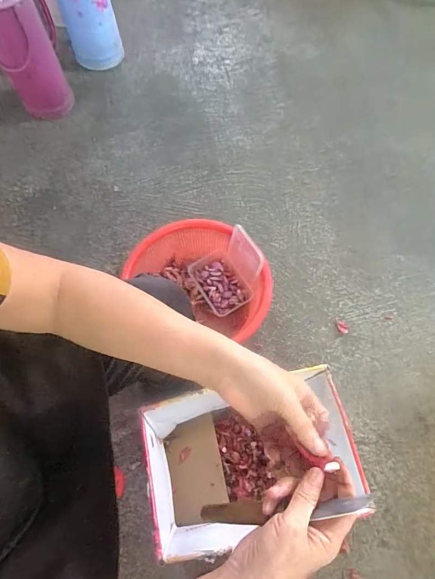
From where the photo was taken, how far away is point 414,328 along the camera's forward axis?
877 millimetres

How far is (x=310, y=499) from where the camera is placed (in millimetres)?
287

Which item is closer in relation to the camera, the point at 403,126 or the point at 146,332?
the point at 146,332

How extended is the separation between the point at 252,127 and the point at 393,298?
704 mm

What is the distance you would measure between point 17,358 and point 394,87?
1352mm

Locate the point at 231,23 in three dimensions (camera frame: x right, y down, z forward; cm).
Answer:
(6.0, -95.6, 141.2)

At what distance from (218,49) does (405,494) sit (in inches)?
60.02

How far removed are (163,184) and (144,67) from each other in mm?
544

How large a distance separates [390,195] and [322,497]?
3.161 feet

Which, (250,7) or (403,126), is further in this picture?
(250,7)

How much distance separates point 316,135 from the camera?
117.5 cm

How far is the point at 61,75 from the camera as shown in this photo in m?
1.157

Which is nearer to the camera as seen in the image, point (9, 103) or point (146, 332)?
point (146, 332)

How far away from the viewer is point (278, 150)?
45.37 inches

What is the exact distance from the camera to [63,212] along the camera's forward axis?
105.5 cm

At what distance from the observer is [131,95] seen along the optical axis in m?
1.255

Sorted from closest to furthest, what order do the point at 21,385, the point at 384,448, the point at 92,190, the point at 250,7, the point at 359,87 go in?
the point at 21,385 → the point at 384,448 → the point at 92,190 → the point at 359,87 → the point at 250,7

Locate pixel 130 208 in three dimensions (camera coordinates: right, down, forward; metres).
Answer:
(-0.247, -0.220, 1.056)

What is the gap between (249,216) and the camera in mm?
1040

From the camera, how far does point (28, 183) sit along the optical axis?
3.611ft

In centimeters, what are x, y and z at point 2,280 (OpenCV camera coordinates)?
(-18.2, -0.4, 30.7)

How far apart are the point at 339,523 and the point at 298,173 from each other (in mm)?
1004

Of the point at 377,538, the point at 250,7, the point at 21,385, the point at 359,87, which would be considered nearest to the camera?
the point at 21,385
